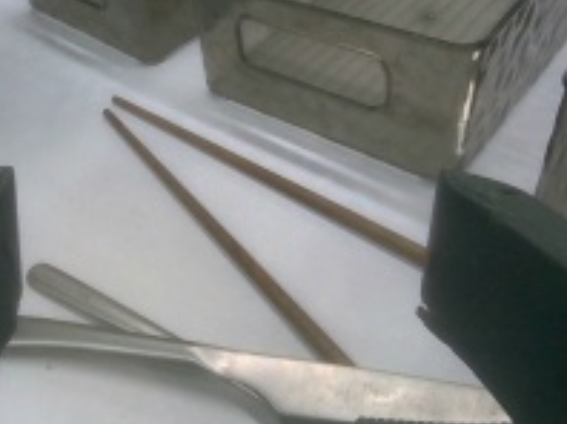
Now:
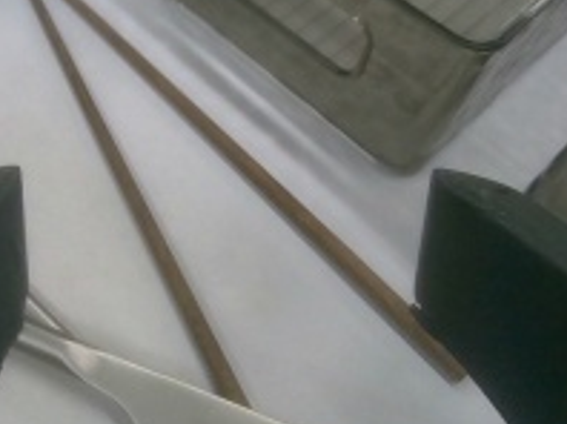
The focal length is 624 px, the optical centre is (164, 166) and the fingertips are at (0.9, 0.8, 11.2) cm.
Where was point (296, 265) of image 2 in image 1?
[375, 265]
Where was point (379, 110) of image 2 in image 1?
[412, 136]
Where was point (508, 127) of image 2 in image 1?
[524, 135]
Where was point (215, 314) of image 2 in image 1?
[316, 313]
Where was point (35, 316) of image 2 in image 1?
[156, 335]
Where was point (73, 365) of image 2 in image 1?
[201, 363]
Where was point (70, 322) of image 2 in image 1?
[190, 340]
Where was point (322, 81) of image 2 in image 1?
[359, 126]
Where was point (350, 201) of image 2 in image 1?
[408, 212]
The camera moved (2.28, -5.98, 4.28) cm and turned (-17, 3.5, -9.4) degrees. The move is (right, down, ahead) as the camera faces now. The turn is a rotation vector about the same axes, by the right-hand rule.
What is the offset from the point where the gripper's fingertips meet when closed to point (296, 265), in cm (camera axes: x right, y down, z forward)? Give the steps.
In image 1: (375, 265)
Lens distortion: small
Corrected for the turn = (375, 265) rotated by (17, -3.5, 9.4) degrees = (328, 108)
Disparity in y = 108 − 265 = -157 px
Pixels from centre = 108 − 166 = -58 px
Depth = (focal length × move down − pixels from centre × move ahead) ÷ disparity = (624 × (-5.98) − (-58) × 4.28) ÷ (-157) = (-3731.52 − (-248.24)) ÷ (-157) = -3483.28 ÷ (-157) = 22.2 cm
Right of the camera = (x − centre x) × depth ÷ focal length = (296 − 164) × 22.2 ÷ 624 = 4.7 cm
Down from the camera = (y − centre y) × depth ÷ focal length = (265 − 166) × 22.2 ÷ 624 = 3.5 cm
Offset = (right, down, depth) − fingertips = (4.7, 3.5, 22.2) − (0.9, 0.8, 11.2) = (3.8, 2.7, 11.0) cm
Is that point where the fingertips would close? no
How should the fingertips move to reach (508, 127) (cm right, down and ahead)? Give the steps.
In image 1: (524, 135)
Lens distortion: small
Corrected for the turn = (524, 135) rotated by (17, -3.5, 9.4) degrees = (505, 5)
Disparity in y = 5 − 127 = -122 px
Pixels from centre = 5 − 166 = -161 px
Depth = (focal length × move down − pixels from centre × move ahead) ÷ disparity = (624 × (-5.98) − (-161) × 4.28) ÷ (-122) = (-3731.52 − (-689.08)) ÷ (-122) = -3042.44 ÷ (-122) = 24.9 cm
Right of the camera = (x − centre x) × depth ÷ focal length = (508 − 164) × 24.9 ÷ 624 = 13.7 cm
Down from the camera = (y − centre y) × depth ÷ focal length = (127 − 166) × 24.9 ÷ 624 = -1.6 cm
Offset = (right, down, depth) − fingertips = (13.7, -1.6, 24.9) − (0.9, 0.8, 11.2) = (12.8, -2.4, 13.7) cm
Is that point where the fingertips would close? no
